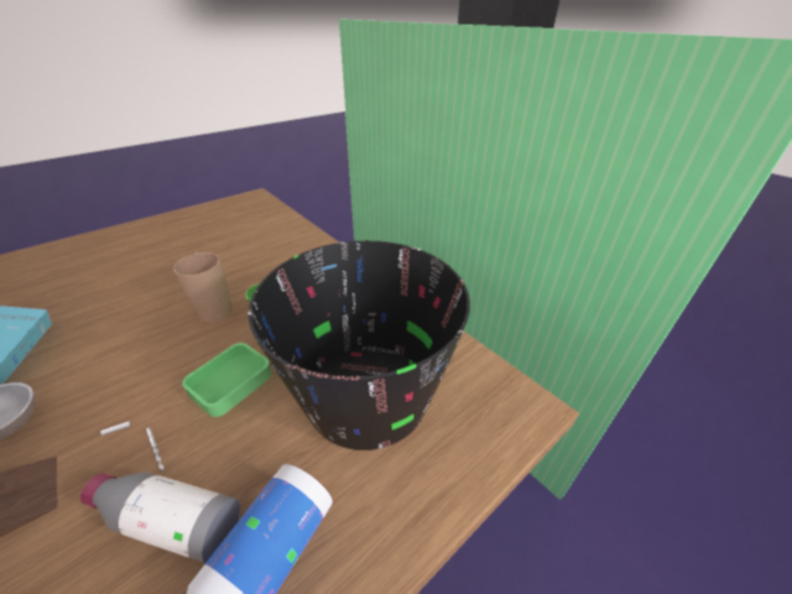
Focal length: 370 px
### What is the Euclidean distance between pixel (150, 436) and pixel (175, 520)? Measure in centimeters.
16

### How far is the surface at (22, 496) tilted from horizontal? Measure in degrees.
16

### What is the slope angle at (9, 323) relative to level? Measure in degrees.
16

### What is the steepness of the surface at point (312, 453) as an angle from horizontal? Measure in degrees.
0

